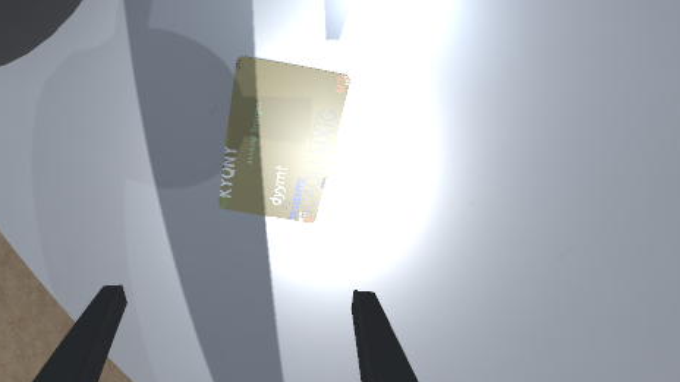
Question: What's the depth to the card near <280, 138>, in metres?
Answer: 0.225 metres

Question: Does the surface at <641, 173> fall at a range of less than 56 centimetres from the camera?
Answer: yes

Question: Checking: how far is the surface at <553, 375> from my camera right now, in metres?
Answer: 0.353 metres

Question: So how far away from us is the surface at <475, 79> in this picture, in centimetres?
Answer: 21.6 centimetres

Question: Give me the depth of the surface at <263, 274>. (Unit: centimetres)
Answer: 27.1 centimetres

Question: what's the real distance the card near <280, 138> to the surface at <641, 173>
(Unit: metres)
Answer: 0.224 metres

